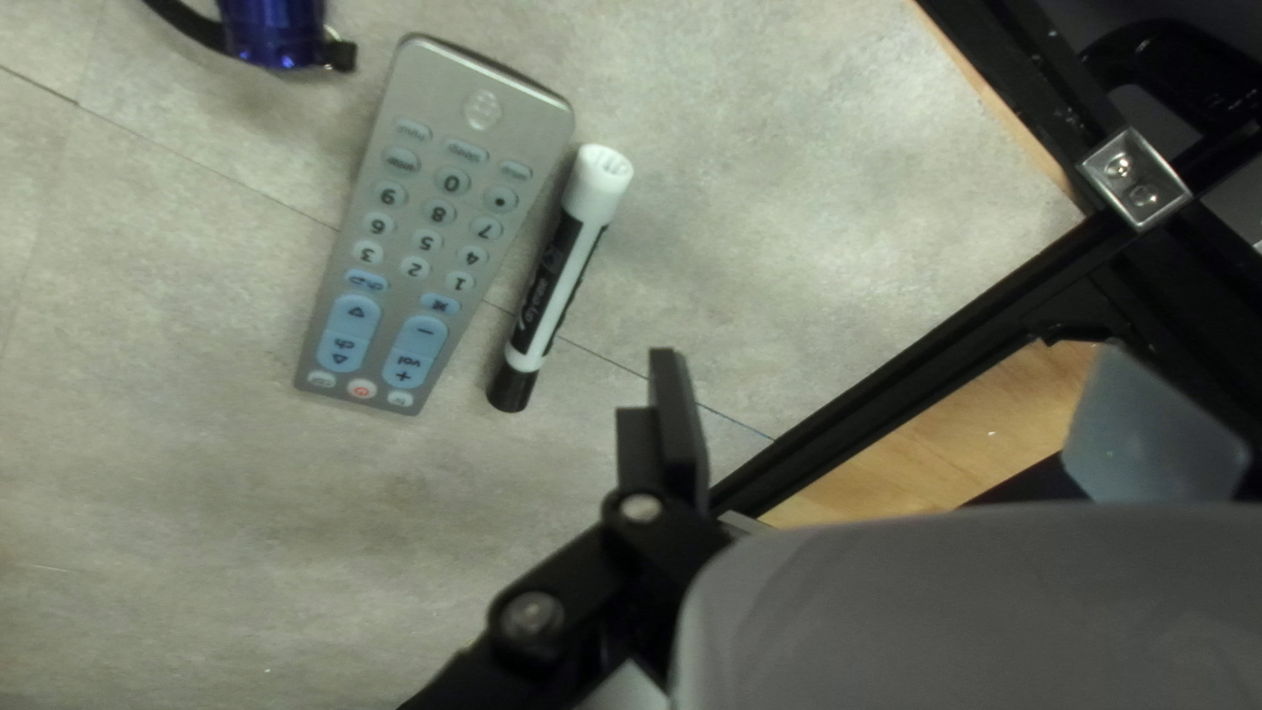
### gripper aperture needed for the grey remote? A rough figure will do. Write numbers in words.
Five centimetres

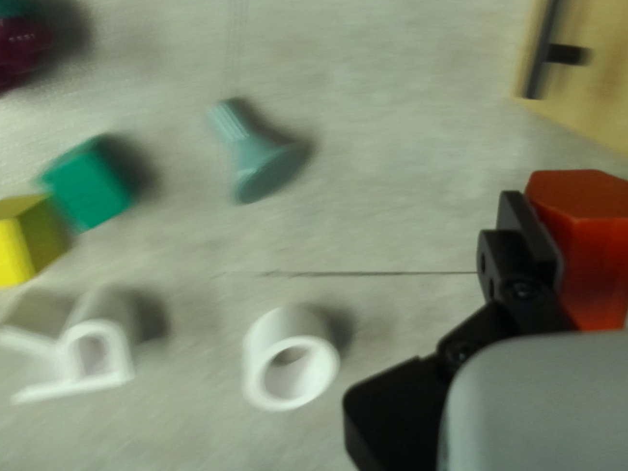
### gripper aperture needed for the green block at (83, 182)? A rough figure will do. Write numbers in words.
Four centimetres

